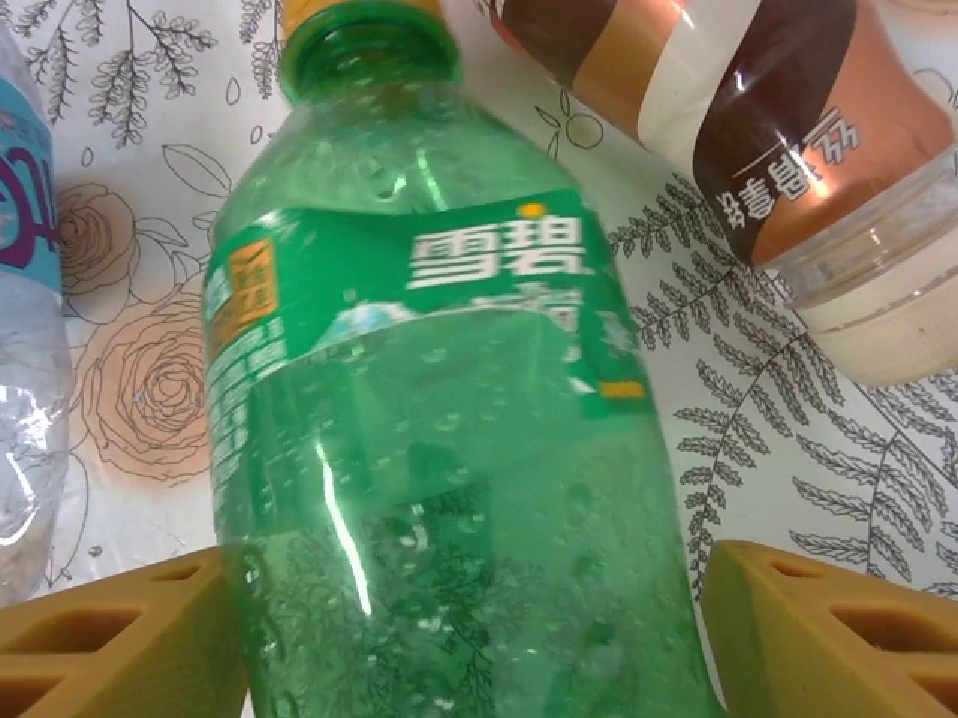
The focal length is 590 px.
> Is the green soda bottle near (433, 448) past the 0.09 m mark from the gripper's fingertips when measured in a straight line? (Y/N)
N.
> To reach the green soda bottle near (433, 448), which way would the brown-labelled bottle near (747, 133) need to slide across the image, right or left?
Left.
> Down or up in the image: which way moves the gripper away from the brown-labelled bottle near (747, 133)?
Down.
